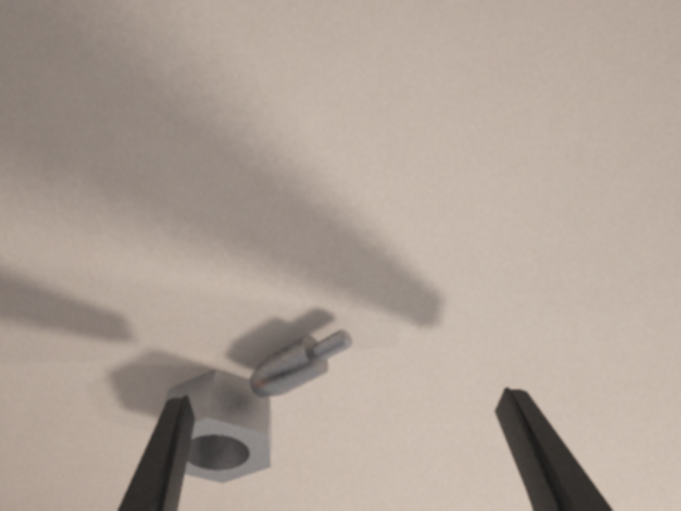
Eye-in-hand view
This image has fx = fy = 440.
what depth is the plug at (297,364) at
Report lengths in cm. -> 11.8 cm
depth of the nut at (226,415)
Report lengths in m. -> 0.121 m
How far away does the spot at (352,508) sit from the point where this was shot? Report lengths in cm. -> 19.6 cm
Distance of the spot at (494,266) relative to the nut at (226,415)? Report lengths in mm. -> 83 mm
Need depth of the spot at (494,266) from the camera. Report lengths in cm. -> 11.7 cm
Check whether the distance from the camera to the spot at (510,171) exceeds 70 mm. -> yes
